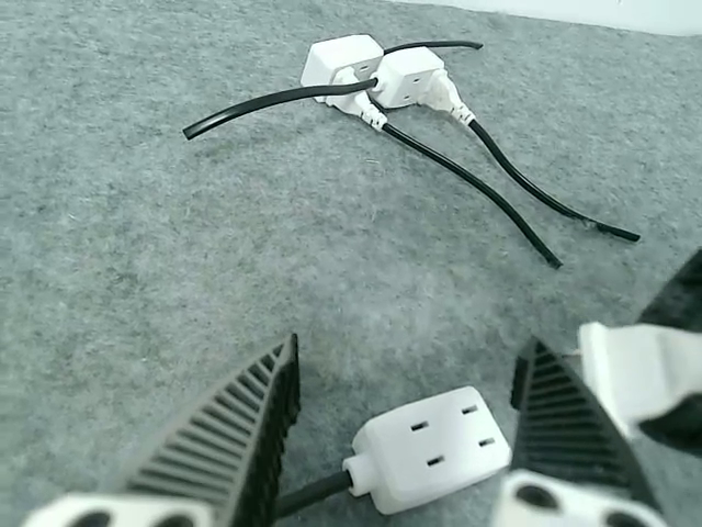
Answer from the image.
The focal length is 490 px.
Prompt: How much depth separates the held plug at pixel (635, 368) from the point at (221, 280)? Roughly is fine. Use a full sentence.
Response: The camera's distance to the point at (221, 280) is greater than its distance to the held plug at pixel (635, 368) by 0.11m.

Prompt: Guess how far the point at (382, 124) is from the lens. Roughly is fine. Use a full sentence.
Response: From the viewpoint of this photo, the point at (382, 124) is 0.29m away.

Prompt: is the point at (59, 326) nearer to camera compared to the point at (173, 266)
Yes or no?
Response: yes

